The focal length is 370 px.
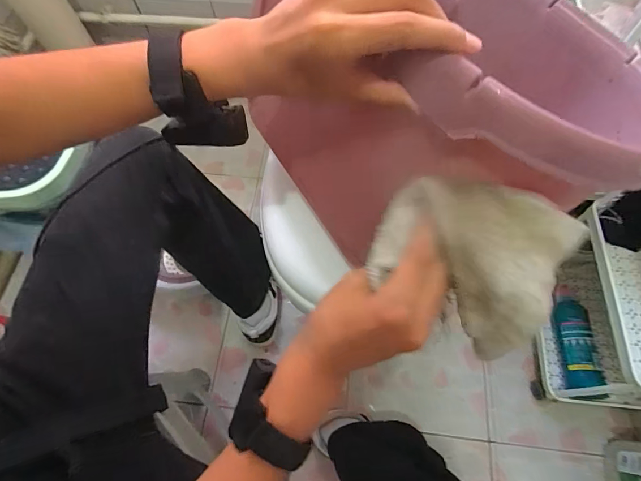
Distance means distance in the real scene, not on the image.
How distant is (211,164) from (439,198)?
0.922 meters

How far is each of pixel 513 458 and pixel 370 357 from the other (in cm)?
68.6

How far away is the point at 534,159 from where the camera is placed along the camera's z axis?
22.1cm

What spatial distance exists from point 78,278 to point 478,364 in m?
0.781

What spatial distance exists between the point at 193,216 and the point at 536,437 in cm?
80.6

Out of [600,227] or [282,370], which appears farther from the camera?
[600,227]

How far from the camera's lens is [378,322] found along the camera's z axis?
0.260 meters

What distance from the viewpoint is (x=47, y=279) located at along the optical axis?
1.549 ft

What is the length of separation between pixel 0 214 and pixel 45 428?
538 millimetres

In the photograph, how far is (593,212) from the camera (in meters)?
0.673

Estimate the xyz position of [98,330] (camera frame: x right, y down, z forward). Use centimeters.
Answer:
(-28.4, 11.6, 47.6)

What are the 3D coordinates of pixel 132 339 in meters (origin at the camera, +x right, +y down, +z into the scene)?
(-0.246, 0.130, 0.485)

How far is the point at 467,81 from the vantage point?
218 millimetres

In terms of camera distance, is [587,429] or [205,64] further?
[587,429]

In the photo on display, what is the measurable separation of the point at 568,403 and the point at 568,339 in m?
0.129

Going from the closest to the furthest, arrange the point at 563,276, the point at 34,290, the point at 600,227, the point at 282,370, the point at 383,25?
the point at 383,25 < the point at 282,370 < the point at 34,290 < the point at 600,227 < the point at 563,276

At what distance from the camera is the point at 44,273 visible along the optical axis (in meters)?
0.472

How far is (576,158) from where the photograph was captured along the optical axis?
215 mm

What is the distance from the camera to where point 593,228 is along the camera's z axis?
670 mm

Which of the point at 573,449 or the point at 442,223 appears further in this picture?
the point at 573,449

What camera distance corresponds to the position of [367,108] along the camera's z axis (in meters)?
0.291

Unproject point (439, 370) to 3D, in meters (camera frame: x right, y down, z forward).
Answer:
(0.264, 0.290, 0.823)

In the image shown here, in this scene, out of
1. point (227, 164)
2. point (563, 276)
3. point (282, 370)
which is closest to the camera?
point (282, 370)
